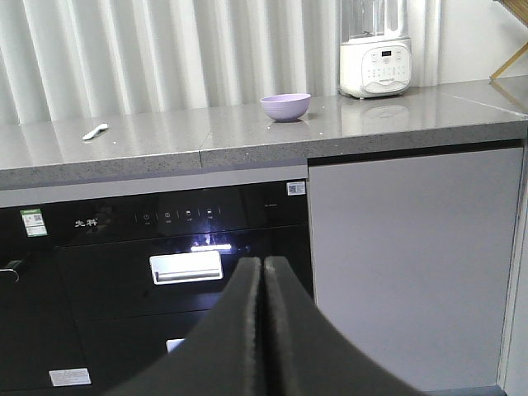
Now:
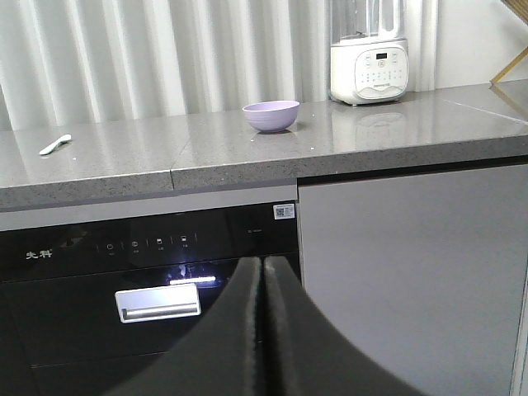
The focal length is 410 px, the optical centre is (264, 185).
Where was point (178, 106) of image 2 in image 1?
[200, 100]
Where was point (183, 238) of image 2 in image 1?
[208, 211]
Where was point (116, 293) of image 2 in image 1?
[151, 258]
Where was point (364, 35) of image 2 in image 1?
[371, 34]
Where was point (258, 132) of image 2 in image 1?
[273, 121]
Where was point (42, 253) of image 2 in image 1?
[89, 222]
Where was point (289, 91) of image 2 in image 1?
[301, 86]
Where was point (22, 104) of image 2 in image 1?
[61, 98]
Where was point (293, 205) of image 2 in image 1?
[304, 183]
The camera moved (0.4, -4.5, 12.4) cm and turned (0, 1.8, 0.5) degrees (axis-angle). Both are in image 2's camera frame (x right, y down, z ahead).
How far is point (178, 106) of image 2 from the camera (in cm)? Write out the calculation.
In image 1: (200, 100)
Lens distortion: small
Corrected for the turn = (200, 100) rotated by (0, -1.8, -0.5) degrees = (186, 100)
Parallax in x = 186 - 178 = 8 px, too small to triangulate
Estimated depth ≈ 135.3 cm
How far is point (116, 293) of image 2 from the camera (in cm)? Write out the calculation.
In image 1: (151, 258)
Lens distortion: small
Corrected for the turn = (151, 258) rotated by (0, -1.8, -0.5) degrees = (138, 260)
Parallax in y = 260 - 293 = -33 px
Pixels from centre = 260 - 185 = 75 px
Depth = (focal length × move down - pixels from centre × move ahead) / parallax = (410 × (-4.5) - 75 × 12.4) / (-33) = (-1845 - 930) / (-33) = -2775 / (-33) = 84.1 cm
